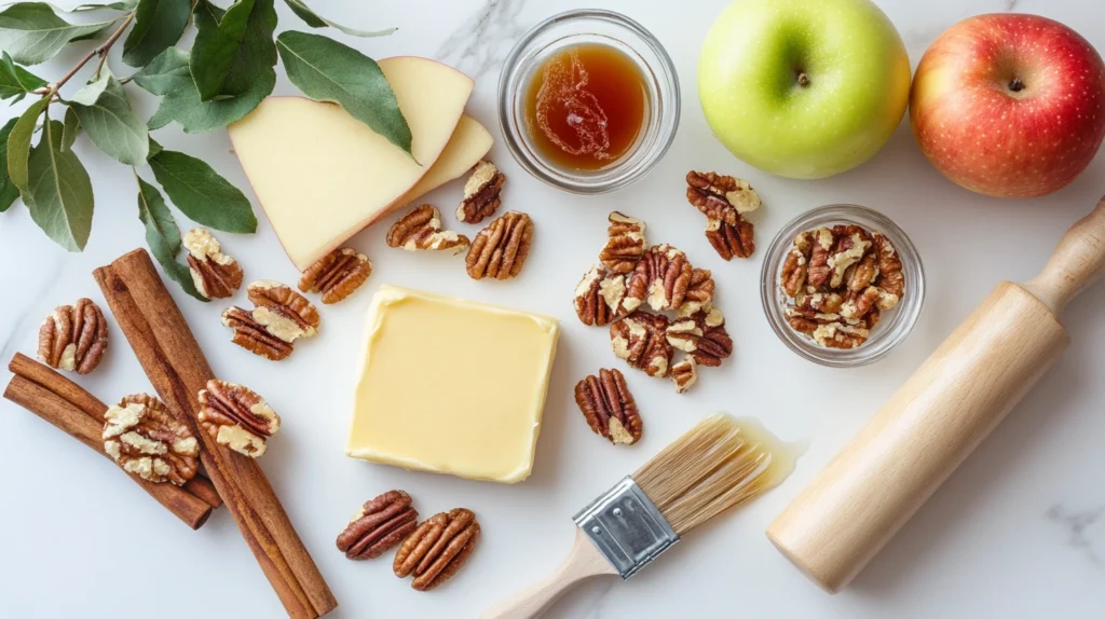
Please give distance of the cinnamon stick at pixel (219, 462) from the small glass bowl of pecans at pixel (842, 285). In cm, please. About 23.9cm apart.
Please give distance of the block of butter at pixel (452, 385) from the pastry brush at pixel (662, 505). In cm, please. About 8.8cm apart.
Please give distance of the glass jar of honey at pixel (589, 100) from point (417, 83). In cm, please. About 6.3cm apart.
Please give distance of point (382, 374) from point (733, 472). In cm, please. About 13.4cm apart.
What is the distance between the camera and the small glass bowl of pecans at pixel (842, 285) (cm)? The camera is 44.2cm from the small glass bowl of pecans at pixel (842, 285).
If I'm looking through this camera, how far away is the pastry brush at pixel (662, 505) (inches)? 17.3in from the camera.
